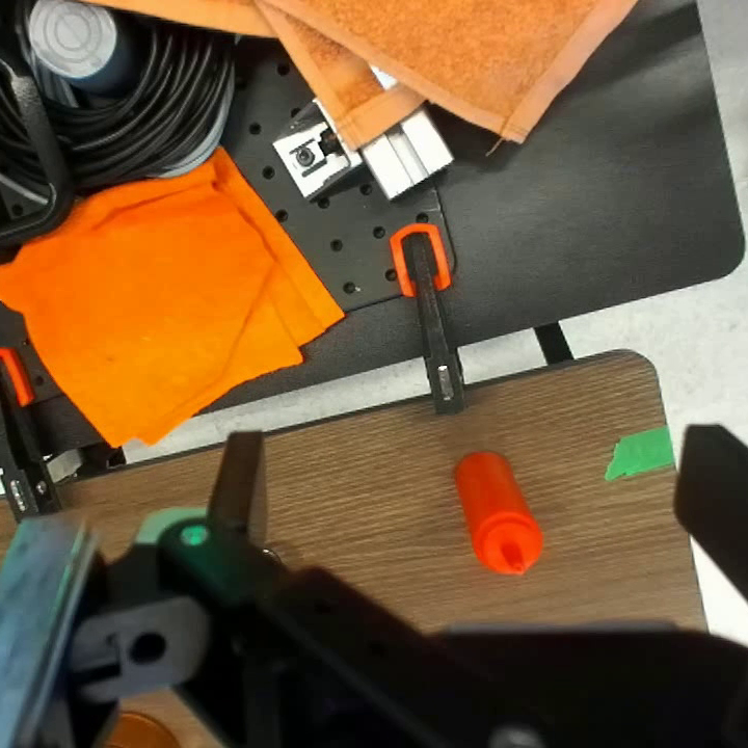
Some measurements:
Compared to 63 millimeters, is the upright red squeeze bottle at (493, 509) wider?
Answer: nope
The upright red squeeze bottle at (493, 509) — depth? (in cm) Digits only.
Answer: 39
